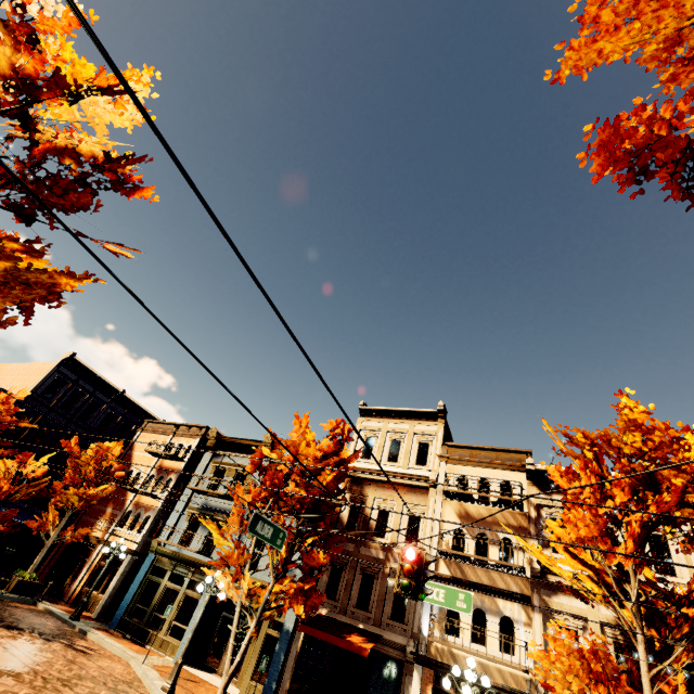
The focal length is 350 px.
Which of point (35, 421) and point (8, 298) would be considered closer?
point (8, 298)

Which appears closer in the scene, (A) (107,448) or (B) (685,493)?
(B) (685,493)

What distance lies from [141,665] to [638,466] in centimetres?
1927

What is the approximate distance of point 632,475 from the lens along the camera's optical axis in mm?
3979

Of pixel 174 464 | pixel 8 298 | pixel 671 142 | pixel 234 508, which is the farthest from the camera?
pixel 174 464

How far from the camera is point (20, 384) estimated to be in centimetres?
2886

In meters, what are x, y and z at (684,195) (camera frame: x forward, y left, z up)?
(3.07, -2.99, 1.34)

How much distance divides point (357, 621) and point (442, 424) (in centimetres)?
1001

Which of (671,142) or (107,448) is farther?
(107,448)

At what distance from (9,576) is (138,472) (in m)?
8.54

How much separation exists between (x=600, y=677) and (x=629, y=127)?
11310 mm

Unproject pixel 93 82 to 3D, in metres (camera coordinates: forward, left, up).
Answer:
(5.66, 4.13, 4.30)

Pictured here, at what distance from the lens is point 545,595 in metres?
13.1

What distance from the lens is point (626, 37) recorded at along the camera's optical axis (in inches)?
163

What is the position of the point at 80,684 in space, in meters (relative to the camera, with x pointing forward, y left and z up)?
(10.58, 8.12, -10.30)

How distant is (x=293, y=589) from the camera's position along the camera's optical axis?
12750mm

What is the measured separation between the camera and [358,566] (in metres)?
16.3

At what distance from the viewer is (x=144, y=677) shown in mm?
12734

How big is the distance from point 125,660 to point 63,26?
810 inches

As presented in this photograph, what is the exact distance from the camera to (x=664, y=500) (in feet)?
27.9

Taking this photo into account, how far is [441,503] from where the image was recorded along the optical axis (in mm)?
16812

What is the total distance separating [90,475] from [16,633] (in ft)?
26.9

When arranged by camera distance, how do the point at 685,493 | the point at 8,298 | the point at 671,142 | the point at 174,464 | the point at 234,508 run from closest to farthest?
the point at 671,142, the point at 8,298, the point at 685,493, the point at 234,508, the point at 174,464
